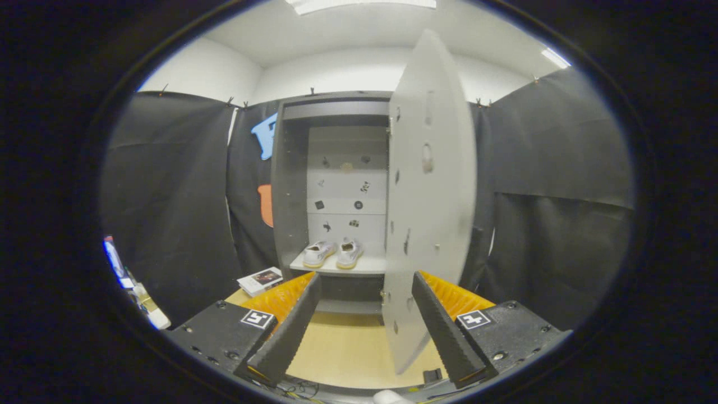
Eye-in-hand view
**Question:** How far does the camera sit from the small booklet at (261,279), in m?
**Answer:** Approx. 0.757 metres.

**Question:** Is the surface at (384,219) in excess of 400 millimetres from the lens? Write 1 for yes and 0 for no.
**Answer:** 1

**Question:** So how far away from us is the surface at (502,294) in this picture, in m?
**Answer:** Approx. 0.836 metres.

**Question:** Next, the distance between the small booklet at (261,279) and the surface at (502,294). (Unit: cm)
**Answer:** Approx. 147.0 centimetres.

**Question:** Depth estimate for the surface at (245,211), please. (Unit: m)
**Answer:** Approx. 1.021 metres.

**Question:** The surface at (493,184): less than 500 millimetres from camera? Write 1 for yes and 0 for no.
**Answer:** 0

